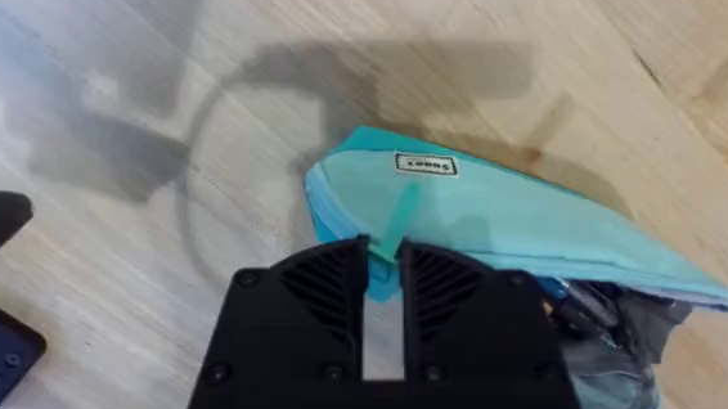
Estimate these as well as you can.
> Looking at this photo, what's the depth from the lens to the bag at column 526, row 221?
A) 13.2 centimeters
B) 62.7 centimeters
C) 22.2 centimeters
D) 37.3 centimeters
C
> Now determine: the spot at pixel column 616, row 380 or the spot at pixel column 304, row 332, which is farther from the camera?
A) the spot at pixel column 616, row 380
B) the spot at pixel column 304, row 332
A
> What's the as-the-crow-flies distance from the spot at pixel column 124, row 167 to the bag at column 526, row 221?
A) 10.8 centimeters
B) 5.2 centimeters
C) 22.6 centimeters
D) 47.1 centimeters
C
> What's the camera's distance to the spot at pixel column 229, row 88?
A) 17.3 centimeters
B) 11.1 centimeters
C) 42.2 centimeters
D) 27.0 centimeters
D
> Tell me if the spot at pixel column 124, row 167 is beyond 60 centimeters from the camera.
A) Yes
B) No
B
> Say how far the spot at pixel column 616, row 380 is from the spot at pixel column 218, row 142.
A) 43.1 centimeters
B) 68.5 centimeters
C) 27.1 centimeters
C
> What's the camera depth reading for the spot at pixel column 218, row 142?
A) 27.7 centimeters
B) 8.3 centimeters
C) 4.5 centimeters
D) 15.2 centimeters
A
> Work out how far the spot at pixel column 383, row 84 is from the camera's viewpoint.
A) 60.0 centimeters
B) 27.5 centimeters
B
